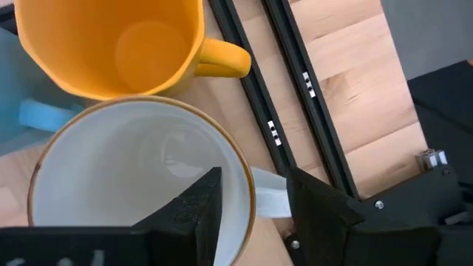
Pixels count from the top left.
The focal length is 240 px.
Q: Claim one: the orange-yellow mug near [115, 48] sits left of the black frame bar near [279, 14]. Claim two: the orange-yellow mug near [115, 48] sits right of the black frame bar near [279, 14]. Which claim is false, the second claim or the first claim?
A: the second claim
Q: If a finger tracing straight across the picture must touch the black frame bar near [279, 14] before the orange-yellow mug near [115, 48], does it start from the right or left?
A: right
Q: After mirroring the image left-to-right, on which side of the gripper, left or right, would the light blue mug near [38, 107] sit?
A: right
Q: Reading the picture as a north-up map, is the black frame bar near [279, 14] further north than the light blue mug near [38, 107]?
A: yes
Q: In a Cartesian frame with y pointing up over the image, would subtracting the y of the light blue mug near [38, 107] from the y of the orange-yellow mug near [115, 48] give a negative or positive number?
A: positive
